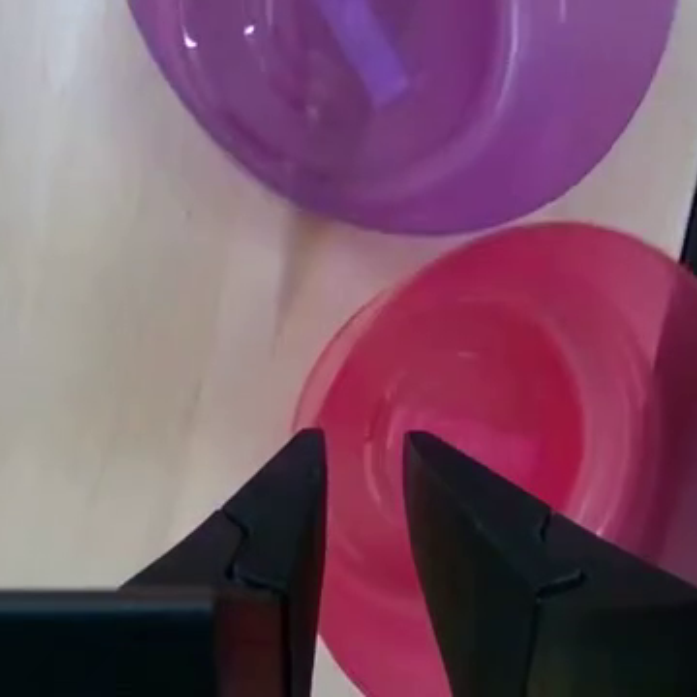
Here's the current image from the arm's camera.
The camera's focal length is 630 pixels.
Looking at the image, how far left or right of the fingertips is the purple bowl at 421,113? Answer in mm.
21 mm right.
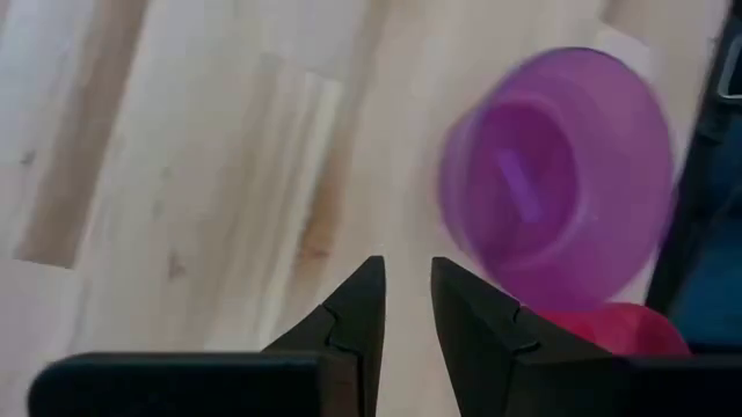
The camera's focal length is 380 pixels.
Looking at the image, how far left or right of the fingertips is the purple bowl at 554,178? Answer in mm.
97 mm right.
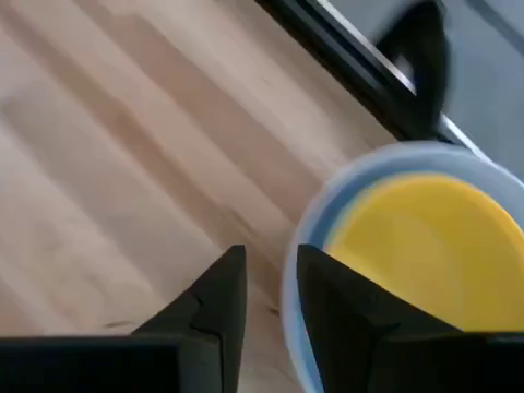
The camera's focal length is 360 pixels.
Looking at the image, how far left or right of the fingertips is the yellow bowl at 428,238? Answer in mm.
102 mm right.
